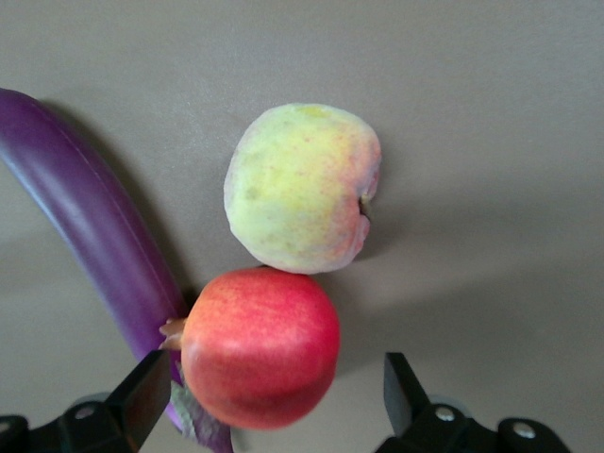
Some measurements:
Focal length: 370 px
Q: Shift the hand to face the bright red fruit seen at (260, 339): how much over and up or down, in inches? Reply in plain English.
A: 0.3 inches to the left and 0.6 inches up in the gripper frame.
Q: How much should the hand move in the plane perpendicular to the gripper's axis to point right at the pale yellow-green fruit seen at (300, 183), in inches? Tell me briefly.
A: That's 0.4 inches to the right and 3.1 inches up.
Q: Estimate depth: the bright red fruit seen at (260, 339). Measure in inches. Tell me briefly.
A: Estimated at 5.9 inches.
